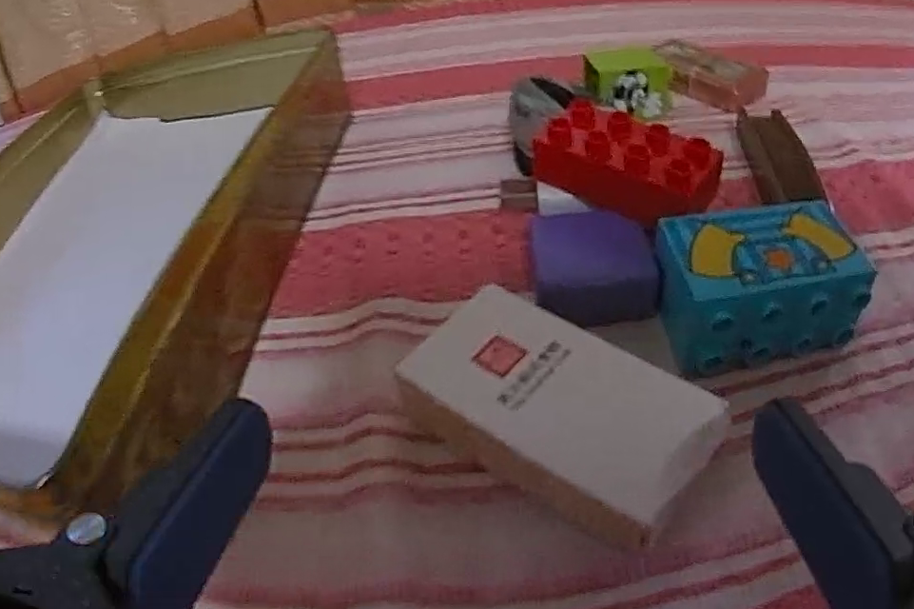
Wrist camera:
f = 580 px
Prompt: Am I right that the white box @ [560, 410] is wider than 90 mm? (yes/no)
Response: No.

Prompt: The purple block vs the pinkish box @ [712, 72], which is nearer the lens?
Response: The nearer one is the purple block.

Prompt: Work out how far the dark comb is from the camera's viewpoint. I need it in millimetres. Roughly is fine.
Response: Depth: 234 mm.

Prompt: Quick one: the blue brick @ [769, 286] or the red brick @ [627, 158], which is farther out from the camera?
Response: The red brick is farther.

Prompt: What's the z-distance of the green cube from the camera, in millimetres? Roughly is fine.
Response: Somewhere near 281 mm.

